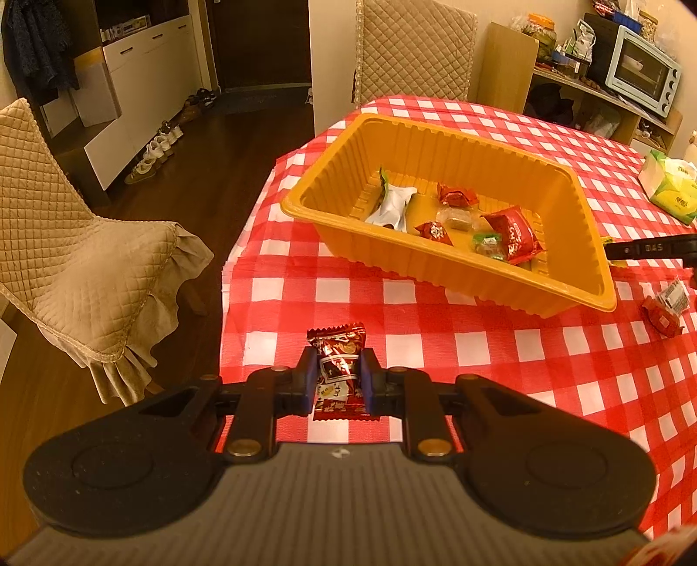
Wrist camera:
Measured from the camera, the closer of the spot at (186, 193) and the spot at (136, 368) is the spot at (136, 368).
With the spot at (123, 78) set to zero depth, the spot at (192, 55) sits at 0.7 metres.
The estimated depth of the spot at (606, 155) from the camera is 0.5 metres.
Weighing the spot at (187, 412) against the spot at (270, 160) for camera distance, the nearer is the spot at (187, 412).
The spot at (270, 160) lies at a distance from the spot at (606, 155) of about 1.7 metres.
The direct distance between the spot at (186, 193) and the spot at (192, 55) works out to 1.6 metres.
